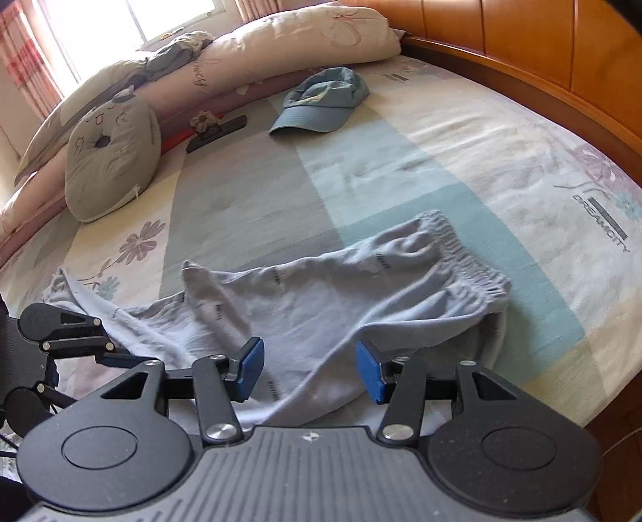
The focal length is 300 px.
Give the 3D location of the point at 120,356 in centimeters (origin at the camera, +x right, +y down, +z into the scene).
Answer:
(-16.6, 6.9, 21.5)

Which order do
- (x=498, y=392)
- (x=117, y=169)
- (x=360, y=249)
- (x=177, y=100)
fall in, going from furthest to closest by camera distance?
(x=177, y=100) → (x=117, y=169) → (x=360, y=249) → (x=498, y=392)

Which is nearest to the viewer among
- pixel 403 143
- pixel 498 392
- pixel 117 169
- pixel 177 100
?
pixel 498 392

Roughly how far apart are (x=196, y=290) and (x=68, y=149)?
0.726m

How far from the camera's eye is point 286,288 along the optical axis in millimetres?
298

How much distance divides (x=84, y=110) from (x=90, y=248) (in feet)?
1.727

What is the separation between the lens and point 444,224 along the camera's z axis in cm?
25.7

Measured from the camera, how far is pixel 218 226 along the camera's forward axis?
16.07 inches

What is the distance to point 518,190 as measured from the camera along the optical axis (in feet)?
0.972

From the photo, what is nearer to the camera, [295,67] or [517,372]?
[517,372]

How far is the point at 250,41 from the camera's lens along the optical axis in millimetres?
623

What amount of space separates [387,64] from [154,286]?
84.0 centimetres

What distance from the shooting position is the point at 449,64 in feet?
1.935

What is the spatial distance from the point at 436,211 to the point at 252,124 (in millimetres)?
518

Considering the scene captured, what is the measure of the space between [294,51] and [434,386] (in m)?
0.844

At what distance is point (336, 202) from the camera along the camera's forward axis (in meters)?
0.369

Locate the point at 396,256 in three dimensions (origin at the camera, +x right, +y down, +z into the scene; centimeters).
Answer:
(7.7, -1.8, 26.5)

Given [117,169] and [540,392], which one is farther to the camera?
[117,169]

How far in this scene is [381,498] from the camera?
3.8 cm

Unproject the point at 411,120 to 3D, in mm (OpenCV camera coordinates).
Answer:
(176, -275, 456)

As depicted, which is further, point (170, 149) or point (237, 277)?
point (170, 149)

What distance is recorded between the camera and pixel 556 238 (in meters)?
0.242

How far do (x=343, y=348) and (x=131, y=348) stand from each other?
266mm
